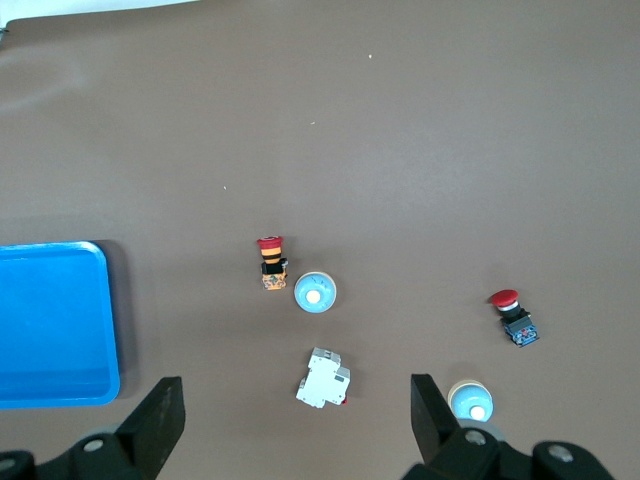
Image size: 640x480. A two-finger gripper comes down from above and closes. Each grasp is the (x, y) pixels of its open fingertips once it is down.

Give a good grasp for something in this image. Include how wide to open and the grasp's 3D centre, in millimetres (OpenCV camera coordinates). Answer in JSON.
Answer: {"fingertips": [[311, 265], [318, 315]], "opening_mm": 80, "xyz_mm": [-11, 76, 596]}

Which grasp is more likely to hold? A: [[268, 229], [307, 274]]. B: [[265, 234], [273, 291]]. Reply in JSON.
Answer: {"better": "B", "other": "slips"}

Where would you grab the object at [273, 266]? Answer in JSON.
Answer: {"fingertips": [[257, 263], [294, 260]]}

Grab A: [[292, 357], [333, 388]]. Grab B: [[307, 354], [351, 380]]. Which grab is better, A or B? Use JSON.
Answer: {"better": "B", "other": "finger_hits_object"}

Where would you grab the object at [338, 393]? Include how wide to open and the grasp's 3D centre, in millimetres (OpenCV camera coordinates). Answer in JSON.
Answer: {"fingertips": [[302, 367], [352, 387]], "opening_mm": 84, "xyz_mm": [9, 213, 605]}

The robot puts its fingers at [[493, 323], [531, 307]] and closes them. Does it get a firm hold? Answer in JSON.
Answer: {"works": true}

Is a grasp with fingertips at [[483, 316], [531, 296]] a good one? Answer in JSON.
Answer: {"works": true}

